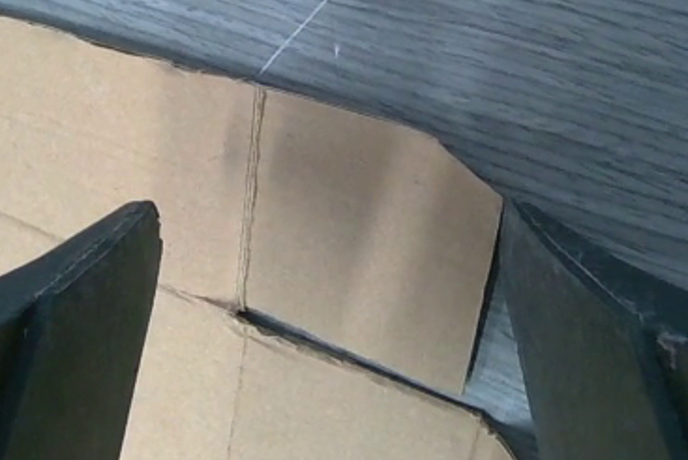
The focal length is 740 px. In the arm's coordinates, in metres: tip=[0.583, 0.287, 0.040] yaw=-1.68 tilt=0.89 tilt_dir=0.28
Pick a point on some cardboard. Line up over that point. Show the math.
Cardboard: pixel (315, 218)
Going straight down, the gripper lands at: (357, 199)
Error right in the image: about -0.011 m
Error up in the image: about -0.005 m
Image right, in the arm's axes = (cos(yaw), sin(yaw)) = (cos(-1.68), sin(-1.68)) = (-0.109, -0.994)
Image up, in the arm's axes = (-sin(yaw), cos(yaw)) = (0.994, -0.109)
Move = error right * image right + error up * image up = -0.011 * (-0.109, -0.994) + (-0.005) * (0.994, -0.109) = (-0.004, 0.011) m
Target = tip + move = (0.583, 0.287) + (-0.004, 0.011) = (0.579, 0.298) m
Length of the move = sqrt((-0.004)^2 + 0.011^2) = 0.012 m
Lined up already (within 0.02 m)? 0.012 < 0.02, so yes
